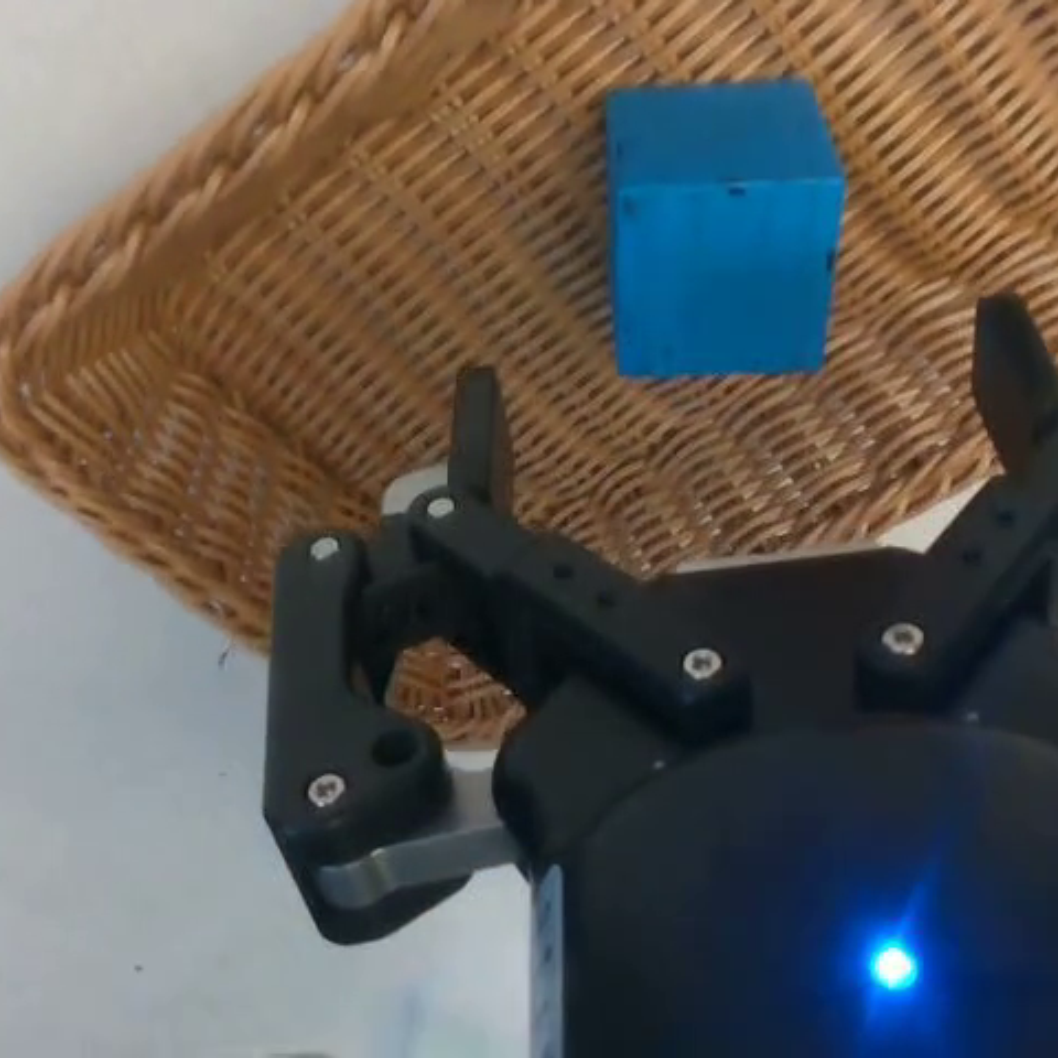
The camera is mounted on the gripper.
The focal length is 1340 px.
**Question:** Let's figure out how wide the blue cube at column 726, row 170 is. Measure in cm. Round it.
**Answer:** 5 centimetres.

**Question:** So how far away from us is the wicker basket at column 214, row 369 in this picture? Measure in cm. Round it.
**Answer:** 38 centimetres.

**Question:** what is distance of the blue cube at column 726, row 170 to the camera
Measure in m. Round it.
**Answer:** 0.29 metres.

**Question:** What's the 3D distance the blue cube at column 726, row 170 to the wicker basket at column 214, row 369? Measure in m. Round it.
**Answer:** 0.16 metres.

